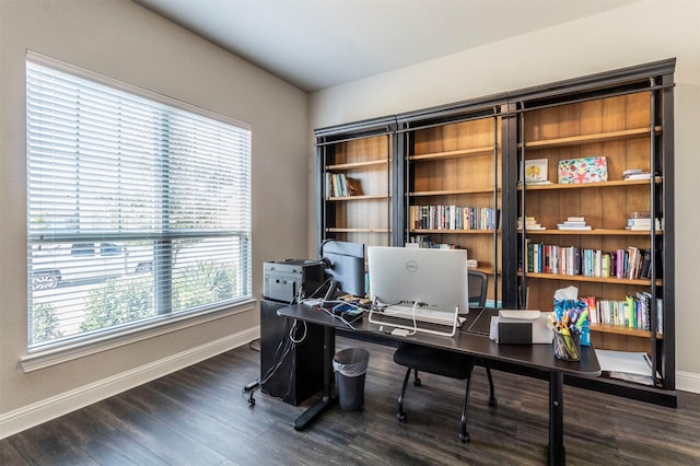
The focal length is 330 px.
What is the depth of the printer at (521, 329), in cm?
154.5
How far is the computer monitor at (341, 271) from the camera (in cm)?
208.0
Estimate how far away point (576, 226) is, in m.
2.598
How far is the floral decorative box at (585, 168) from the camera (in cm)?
262.5
